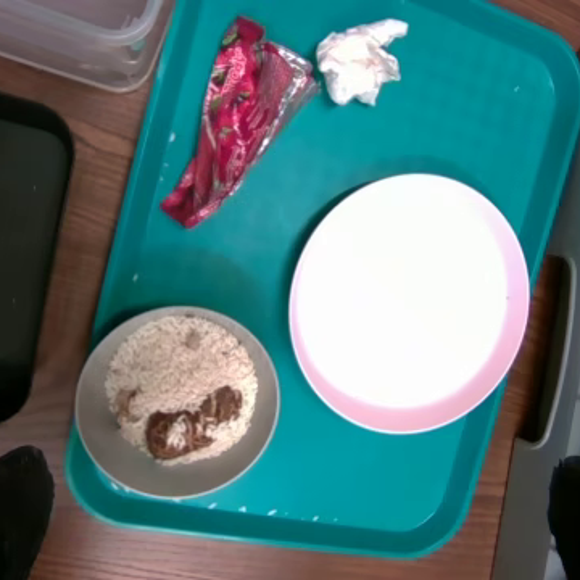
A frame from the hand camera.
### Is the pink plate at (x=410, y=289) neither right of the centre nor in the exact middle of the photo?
no

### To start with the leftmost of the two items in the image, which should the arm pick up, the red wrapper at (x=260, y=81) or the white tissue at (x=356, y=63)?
the red wrapper

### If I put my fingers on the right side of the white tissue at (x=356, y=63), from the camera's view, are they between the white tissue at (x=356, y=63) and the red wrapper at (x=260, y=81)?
no

